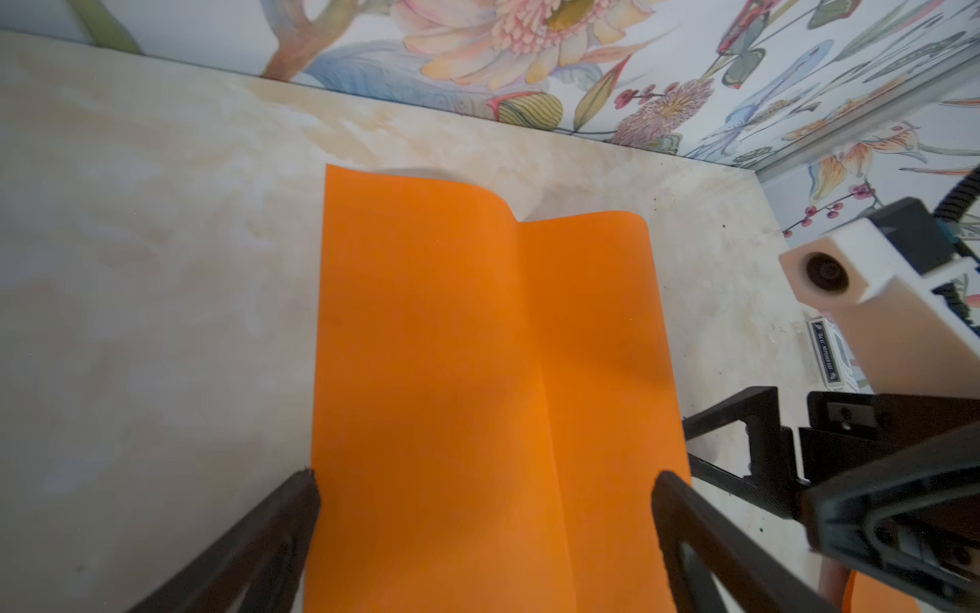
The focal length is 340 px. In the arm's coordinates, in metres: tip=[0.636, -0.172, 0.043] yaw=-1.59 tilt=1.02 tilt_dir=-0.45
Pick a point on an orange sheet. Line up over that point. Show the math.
Orange sheet: at (498, 435)
Spot straight below the gripper: (445, 488)
Error right in the image ≈ 0.021 m
Error up in the image ≈ 0.016 m
Image right, in the arm's axes = (cos(yaw), sin(yaw)) = (cos(-1.59), sin(-1.59)) = (-0.019, -1.000)
Image up, in the arm's axes = (-sin(yaw), cos(yaw)) = (1.000, -0.019)
Move = error right × image right + error up × image up = 0.021 × (-0.019, -1.000) + 0.016 × (1.000, -0.019) = (0.016, -0.021) m
Target = tip + move = (0.636, -0.172) + (0.016, -0.021) = (0.652, -0.193) m
Distance to move = √(0.016² + (-0.021)²) = 0.026 m
Already lined up (within 0.02 m)? 0.026 ≥ 0.02, so no
